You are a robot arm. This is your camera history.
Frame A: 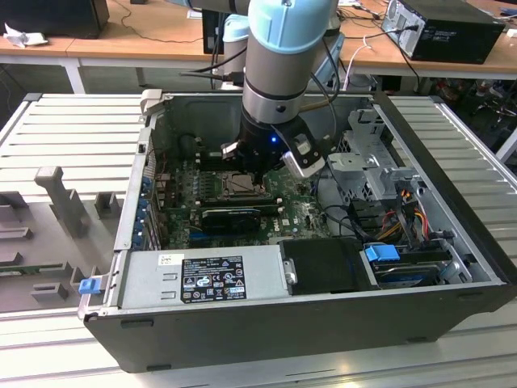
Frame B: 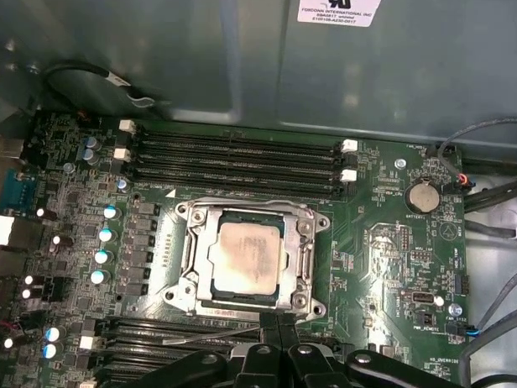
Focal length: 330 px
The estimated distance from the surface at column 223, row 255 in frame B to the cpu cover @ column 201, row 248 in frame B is 0.014 m.
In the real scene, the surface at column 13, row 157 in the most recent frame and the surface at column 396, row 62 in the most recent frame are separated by 0.224 m, point to point.
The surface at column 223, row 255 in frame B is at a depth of 0.208 m.
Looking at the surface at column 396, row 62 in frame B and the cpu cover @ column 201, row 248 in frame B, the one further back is the cpu cover @ column 201, row 248 in frame B.
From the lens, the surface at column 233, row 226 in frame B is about 0.212 m away.
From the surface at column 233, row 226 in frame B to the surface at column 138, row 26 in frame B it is 0.121 m.
